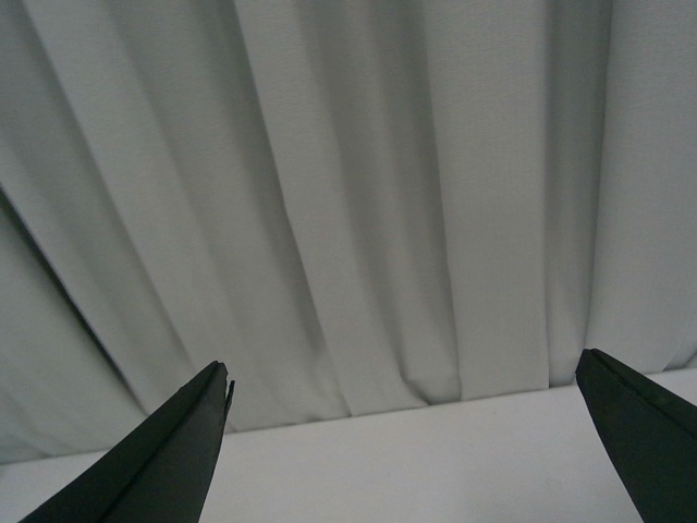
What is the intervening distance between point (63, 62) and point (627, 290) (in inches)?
19.69

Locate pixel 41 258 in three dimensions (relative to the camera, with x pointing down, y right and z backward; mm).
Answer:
(-8, -292, -408)

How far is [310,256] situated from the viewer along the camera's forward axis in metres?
0.389

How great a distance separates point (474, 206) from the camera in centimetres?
35.7

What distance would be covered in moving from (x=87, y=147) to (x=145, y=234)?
0.083 meters

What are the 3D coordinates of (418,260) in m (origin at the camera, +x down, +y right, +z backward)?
(-0.005, 0.065, -0.403)

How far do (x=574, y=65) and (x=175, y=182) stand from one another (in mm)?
319

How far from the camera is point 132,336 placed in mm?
451

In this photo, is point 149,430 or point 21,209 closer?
point 149,430

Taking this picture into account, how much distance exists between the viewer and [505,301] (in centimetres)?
41.3

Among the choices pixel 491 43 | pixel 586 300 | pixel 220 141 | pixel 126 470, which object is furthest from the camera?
pixel 586 300

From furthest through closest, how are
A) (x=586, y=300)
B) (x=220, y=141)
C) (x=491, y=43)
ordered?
(x=586, y=300) > (x=220, y=141) > (x=491, y=43)

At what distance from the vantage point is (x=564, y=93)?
32.3cm

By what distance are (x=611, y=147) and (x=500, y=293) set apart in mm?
152

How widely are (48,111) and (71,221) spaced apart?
9.8 centimetres

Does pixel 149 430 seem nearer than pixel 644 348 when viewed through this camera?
Yes

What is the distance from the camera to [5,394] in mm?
478

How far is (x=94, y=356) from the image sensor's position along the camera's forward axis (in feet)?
1.513

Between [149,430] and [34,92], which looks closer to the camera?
[149,430]

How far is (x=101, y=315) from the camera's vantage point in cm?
43.5

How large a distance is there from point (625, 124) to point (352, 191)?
211 millimetres

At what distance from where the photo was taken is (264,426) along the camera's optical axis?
0.524 meters

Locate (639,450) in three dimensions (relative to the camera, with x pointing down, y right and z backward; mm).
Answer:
(34, 54, -80)
